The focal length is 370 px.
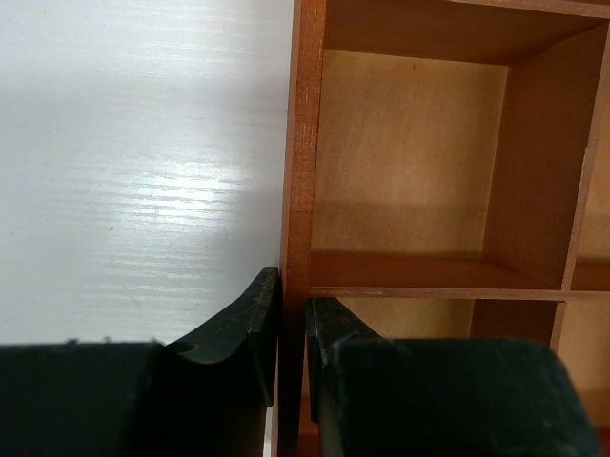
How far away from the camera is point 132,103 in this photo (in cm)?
17.6

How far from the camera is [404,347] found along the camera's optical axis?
34 mm

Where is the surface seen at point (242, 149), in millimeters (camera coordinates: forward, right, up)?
(184, -32, 41)

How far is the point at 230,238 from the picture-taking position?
191mm

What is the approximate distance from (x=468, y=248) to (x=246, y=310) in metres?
0.15

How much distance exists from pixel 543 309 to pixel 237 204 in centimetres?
14.5

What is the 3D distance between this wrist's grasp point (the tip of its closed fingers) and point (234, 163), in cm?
6.9

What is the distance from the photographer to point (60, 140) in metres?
0.18

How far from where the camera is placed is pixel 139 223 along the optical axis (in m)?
0.18

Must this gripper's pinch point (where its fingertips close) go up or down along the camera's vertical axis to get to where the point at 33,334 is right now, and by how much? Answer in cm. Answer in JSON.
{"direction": "down", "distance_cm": 3.6}

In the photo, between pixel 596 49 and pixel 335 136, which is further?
pixel 335 136

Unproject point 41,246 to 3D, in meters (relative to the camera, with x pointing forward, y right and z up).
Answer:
(0.183, -0.132, -0.006)

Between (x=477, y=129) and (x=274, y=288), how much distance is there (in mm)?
142

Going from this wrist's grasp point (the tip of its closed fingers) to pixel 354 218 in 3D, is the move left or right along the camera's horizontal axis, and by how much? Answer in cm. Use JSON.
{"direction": "right", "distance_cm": 3.0}

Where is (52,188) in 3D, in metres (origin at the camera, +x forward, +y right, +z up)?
(0.179, -0.124, 0.022)

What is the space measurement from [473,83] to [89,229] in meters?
0.21

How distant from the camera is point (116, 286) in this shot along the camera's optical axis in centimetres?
18.9

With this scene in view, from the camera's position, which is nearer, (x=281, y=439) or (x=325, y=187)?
(x=281, y=439)

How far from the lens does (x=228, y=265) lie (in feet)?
0.63

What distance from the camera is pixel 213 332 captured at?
0.270ft

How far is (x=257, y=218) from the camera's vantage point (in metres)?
0.19

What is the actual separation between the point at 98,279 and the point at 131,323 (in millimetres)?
28

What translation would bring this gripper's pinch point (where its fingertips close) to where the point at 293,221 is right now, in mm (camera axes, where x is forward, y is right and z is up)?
(-39, 2, 20)

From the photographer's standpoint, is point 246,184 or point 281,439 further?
point 246,184
